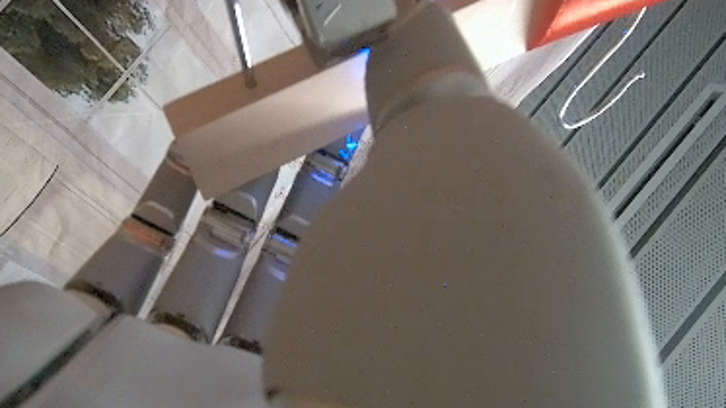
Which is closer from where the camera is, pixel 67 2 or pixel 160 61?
pixel 67 2

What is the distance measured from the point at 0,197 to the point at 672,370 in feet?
4.743

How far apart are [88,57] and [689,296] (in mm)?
1470

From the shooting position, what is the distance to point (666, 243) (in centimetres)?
139.9

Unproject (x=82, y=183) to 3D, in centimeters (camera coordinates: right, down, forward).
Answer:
(-36.4, -2.6, 51.1)

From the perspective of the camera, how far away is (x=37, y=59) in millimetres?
448

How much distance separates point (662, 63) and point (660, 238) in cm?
74.5

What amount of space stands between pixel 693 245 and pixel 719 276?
10.3 cm

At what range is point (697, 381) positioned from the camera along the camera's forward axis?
1.159 meters

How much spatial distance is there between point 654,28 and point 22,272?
2.247 m

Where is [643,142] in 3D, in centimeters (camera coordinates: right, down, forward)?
(91.0, -17.8, 165.4)

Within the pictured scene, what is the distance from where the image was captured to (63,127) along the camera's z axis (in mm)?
480

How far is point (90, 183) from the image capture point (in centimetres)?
51.7

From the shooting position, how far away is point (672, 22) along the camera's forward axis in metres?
1.952

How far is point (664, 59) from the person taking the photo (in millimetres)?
1855

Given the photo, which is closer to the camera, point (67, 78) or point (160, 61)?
point (67, 78)

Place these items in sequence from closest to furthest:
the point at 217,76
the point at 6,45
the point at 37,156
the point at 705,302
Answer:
the point at 6,45, the point at 37,156, the point at 217,76, the point at 705,302

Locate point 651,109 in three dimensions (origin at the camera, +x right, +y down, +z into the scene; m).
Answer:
(0.968, -0.289, 1.727)

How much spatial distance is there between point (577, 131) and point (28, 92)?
176.8 centimetres

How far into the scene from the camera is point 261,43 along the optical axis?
597 mm

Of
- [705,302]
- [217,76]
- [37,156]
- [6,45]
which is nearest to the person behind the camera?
[6,45]

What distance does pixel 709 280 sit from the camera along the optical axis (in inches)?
51.06
